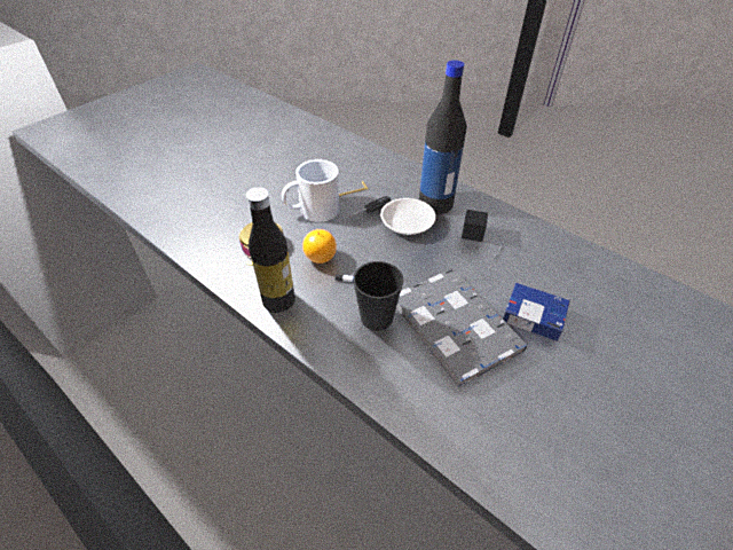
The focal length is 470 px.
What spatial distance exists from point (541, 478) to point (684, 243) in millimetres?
2049

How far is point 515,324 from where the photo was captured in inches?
31.20

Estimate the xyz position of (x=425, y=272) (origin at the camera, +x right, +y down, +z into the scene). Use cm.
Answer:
(11.1, -0.5, 88.3)

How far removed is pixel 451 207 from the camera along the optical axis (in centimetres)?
101.0

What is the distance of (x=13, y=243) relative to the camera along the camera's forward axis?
140.0 centimetres

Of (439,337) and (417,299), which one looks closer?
(439,337)

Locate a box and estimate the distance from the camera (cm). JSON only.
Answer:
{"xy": [536, 312], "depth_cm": 78.1}

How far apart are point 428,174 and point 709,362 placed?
576 millimetres

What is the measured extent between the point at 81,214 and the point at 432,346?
132.0 centimetres

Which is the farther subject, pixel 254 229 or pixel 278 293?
pixel 278 293

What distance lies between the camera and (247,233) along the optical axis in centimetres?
90.3

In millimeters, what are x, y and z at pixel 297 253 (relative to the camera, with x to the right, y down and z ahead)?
(-135, -41, 915)

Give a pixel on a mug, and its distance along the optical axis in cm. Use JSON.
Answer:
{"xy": [316, 194], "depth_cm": 92.9}

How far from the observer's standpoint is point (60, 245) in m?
1.514

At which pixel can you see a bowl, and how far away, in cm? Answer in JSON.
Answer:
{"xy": [408, 215], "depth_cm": 99.0}

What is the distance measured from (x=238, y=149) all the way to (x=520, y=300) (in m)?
0.776

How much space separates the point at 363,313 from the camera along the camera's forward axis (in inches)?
29.95

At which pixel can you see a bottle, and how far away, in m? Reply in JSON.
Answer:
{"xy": [444, 144], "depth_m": 0.880}

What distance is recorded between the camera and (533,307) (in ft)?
2.586

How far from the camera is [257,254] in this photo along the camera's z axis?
28.15 inches

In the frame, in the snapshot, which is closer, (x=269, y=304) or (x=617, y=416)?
(x=617, y=416)
